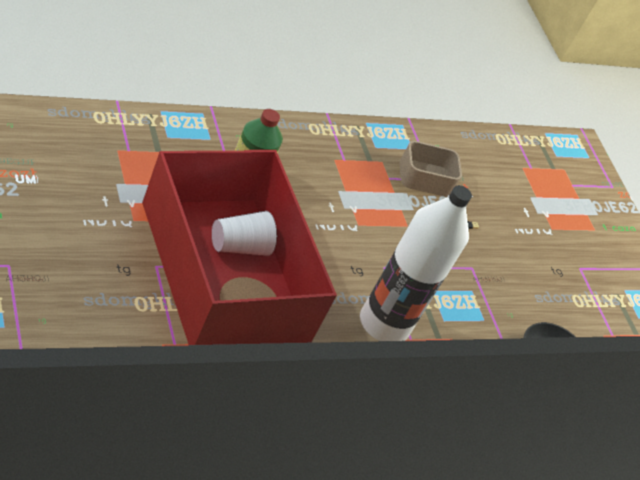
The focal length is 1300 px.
(1) In terms of distance to the camera, which is greater: point <362, 191> or the bottle at <417, 267>?
Solution: point <362, 191>
(2) In terms of distance to the camera, which is greater: point <176, 289> or the tray at <430, 168>?
Solution: the tray at <430, 168>
(3) In terms of distance to the camera, which is greater: point <157, 47> or point <171, 187>?
Solution: point <157, 47>
(4) Report the depth value at point <257, 305>. Say it as you would aloud.
Solution: one hundred eighty-eight centimetres
(5) How far does the camera sit from the cup at <245, 234>? Say it as you would aloud.
Solution: two hundred four centimetres
(6) What distance separates the tray at <430, 168> from point <428, 250>? Say it as you would aloud.
Solution: fifty centimetres
